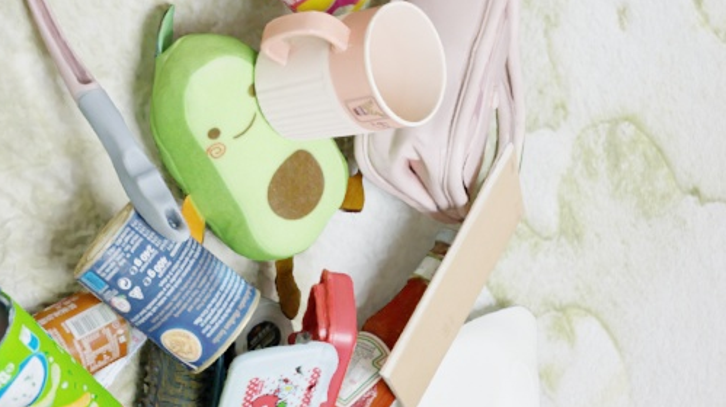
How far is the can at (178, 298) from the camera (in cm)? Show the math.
Opposite edges: (100, 233), (236, 339)
Actual size ≈ 11.9 cm
Apparent size = √((236 − 100)² + (339 − 233)²) = 172 px
Focal length ≈ 1340 px
Depth = focal length × actual size ÷ apparent size = 1340 × 11.9 ÷ 172 = 92.7 cm
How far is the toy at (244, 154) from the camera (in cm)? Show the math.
Opposite edges: (168, 4), (353, 212)
Actual size ≈ 20.7 cm
Apparent size = √((353 − 168)² + (212 − 4)²) = 278 px
Depth = focal length × actual size ÷ apparent size = 1340 × 20.7 ÷ 278 = 99.8 cm
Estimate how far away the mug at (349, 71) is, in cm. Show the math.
Opposite edges: (254, 71), (446, 71)
Actual size ≈ 13.0 cm
Apparent size = 446 − 254 = 192 px
Depth = focal length × actual size ÷ apparent size = 1340 × 13.0 ÷ 192 = 90.7 cm
